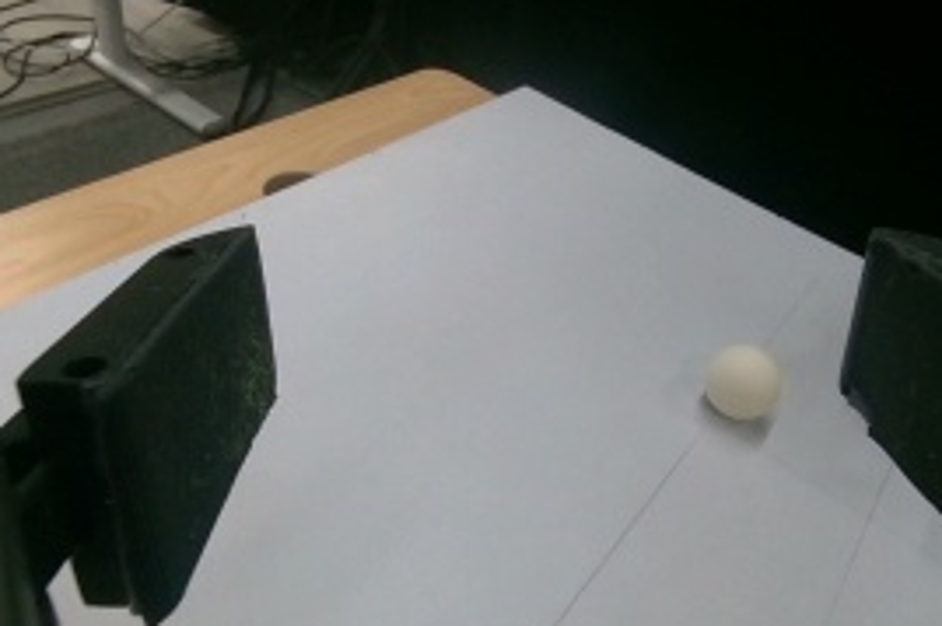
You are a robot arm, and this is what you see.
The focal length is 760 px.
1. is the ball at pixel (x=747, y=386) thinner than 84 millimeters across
yes
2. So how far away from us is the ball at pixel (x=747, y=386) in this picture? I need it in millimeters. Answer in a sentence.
I'd say 394 millimeters.
